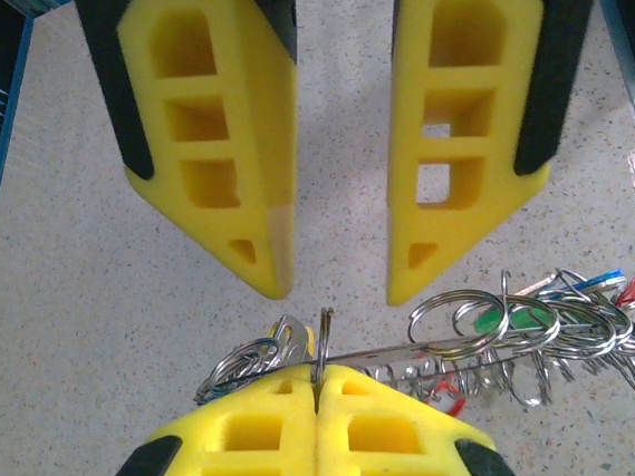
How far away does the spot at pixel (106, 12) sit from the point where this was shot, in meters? About 0.065 meters
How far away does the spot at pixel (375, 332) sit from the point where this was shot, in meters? About 0.331 meters
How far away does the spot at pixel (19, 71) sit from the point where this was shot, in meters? About 0.646 meters
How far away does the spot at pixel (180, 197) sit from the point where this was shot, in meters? About 0.079 meters
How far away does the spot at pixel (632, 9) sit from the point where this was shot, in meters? About 0.314 meters
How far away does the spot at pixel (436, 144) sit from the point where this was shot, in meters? About 0.070 meters
